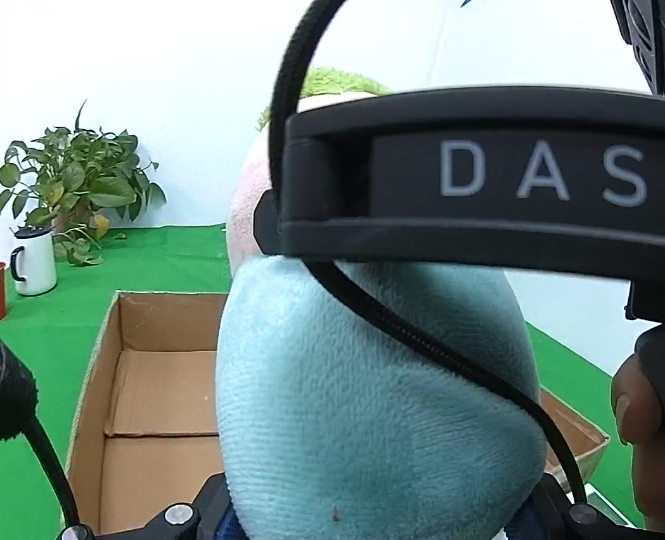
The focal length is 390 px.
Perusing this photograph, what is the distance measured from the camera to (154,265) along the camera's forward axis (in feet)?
3.480

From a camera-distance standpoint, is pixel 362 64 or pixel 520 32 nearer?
pixel 520 32

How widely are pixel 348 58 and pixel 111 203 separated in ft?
3.082

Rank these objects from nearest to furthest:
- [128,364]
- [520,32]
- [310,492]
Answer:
[310,492] < [128,364] < [520,32]

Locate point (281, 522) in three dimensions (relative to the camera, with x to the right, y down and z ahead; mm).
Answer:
(-11, 47, 63)

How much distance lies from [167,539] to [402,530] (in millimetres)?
51

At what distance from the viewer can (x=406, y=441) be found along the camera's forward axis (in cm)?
6.8

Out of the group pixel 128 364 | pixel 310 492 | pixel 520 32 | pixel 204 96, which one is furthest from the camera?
pixel 204 96

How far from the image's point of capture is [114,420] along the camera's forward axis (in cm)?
41.4

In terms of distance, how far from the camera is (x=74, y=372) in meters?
0.517

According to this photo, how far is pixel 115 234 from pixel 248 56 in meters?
0.747

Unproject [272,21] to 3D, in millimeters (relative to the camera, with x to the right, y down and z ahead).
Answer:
(-238, -891, 1182)

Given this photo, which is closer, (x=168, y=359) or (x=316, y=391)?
(x=316, y=391)

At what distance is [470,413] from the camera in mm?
70

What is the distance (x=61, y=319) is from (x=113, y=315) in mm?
291

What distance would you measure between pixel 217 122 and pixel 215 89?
120 millimetres

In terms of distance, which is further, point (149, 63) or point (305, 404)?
point (149, 63)

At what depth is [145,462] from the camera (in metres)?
0.365

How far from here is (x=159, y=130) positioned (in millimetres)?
1187

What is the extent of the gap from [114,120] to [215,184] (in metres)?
0.447

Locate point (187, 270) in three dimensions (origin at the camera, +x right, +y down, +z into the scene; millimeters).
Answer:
(-407, -7, 1052)

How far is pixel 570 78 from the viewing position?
80.7 centimetres

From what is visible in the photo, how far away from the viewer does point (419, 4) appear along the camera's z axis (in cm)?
129.1
